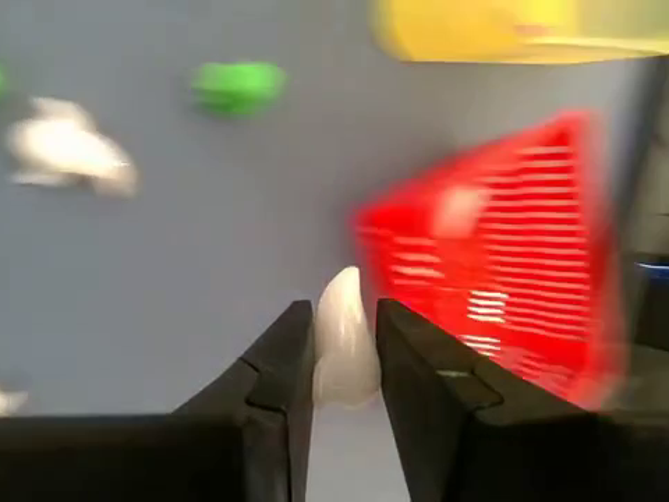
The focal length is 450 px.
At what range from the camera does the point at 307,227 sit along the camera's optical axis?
0.196m

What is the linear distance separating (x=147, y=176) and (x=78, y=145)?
26mm

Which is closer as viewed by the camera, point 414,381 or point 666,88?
point 414,381

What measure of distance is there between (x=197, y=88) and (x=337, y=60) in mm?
67

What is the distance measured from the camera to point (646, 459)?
3.8 cm

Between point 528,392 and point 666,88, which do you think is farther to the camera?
point 666,88

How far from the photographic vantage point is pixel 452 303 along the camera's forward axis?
260 millimetres

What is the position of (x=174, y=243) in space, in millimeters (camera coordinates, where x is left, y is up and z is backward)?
(58, 3, -160)

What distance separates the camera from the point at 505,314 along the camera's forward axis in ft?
0.940

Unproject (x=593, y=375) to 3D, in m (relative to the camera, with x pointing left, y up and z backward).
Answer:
(-0.141, -0.069, -0.260)

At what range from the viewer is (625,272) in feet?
1.242

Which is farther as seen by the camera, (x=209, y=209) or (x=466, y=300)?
(x=466, y=300)

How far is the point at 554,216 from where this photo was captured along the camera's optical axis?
0.244 m

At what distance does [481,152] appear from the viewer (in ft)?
0.731

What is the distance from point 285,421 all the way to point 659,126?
0.443 meters

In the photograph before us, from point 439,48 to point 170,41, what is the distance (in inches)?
4.54

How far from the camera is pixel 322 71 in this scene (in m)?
0.191

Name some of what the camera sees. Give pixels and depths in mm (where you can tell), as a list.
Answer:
- white trinket (340,328)
- red bin (509,265): 272 mm
